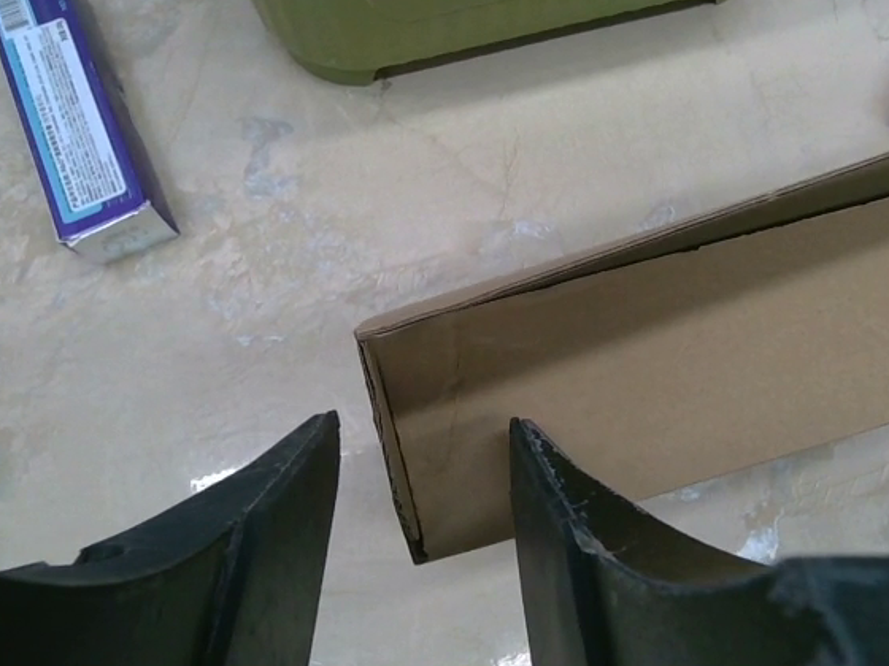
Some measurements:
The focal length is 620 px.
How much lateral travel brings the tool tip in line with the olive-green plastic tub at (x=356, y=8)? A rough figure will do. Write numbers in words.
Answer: left by forty-one millimetres
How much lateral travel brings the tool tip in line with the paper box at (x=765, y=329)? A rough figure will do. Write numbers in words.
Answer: right by ninety-four millimetres
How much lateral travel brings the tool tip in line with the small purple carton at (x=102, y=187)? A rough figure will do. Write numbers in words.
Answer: left by one hundred seventy-six millimetres
